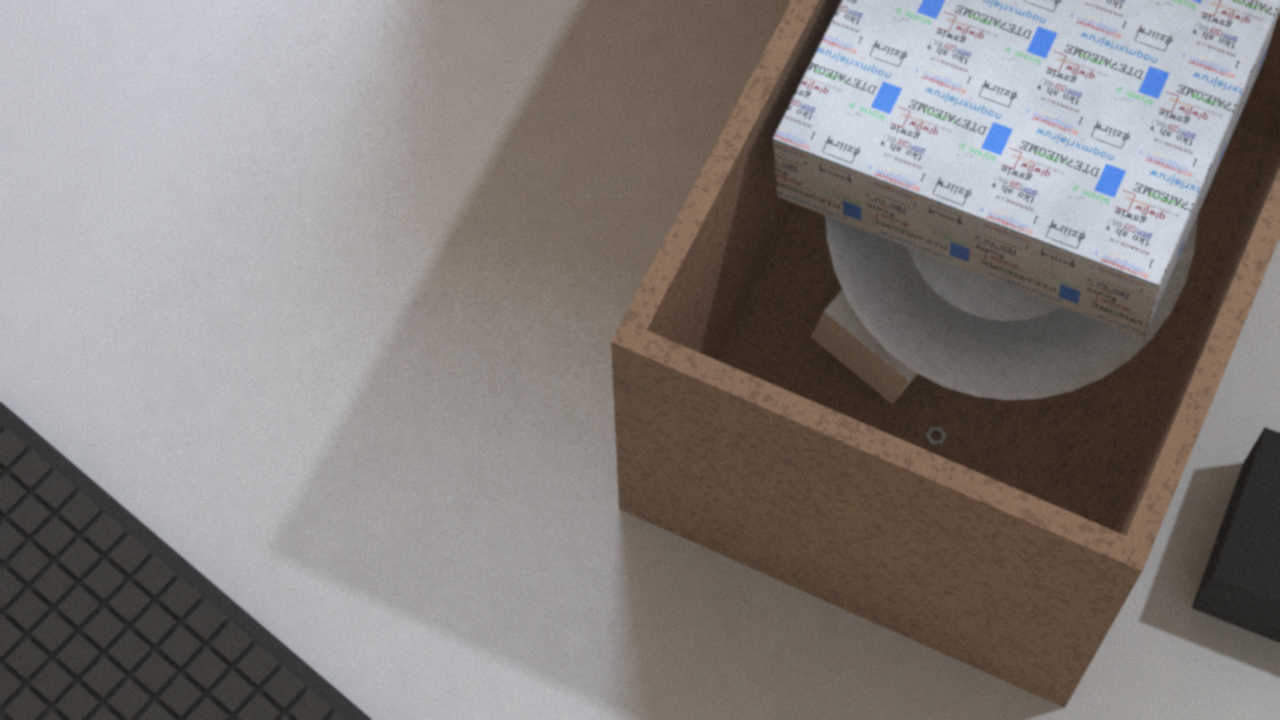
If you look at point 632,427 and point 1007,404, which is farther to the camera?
point 1007,404

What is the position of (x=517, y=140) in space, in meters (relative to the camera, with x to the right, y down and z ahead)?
(-0.072, -0.128, 1.387)

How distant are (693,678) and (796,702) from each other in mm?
56

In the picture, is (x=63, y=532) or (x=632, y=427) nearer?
(x=632, y=427)

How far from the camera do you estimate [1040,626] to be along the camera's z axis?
1.159 metres

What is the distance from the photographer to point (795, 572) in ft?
4.109

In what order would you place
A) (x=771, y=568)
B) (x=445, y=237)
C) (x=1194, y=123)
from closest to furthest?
(x=1194, y=123) → (x=771, y=568) → (x=445, y=237)

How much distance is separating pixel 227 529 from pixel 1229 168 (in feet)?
1.989

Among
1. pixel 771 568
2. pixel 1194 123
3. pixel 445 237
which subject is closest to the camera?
pixel 1194 123

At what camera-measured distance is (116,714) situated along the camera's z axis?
1234 millimetres

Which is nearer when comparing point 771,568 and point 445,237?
point 771,568

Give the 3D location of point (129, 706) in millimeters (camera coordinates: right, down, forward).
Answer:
(-265, 180, 1233)

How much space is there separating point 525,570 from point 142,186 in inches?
12.88

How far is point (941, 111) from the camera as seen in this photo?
1140 mm

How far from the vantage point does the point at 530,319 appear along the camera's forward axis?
134.0cm

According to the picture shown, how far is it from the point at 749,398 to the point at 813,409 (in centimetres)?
2.9

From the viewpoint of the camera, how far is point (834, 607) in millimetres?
1269

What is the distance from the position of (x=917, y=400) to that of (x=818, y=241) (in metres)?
0.112

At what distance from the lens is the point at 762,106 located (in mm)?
1142

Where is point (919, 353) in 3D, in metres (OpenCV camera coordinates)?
(0.143, -0.003, 1.216)

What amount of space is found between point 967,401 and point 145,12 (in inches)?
21.39

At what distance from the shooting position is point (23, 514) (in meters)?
1.277

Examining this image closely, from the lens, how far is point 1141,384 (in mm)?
1317
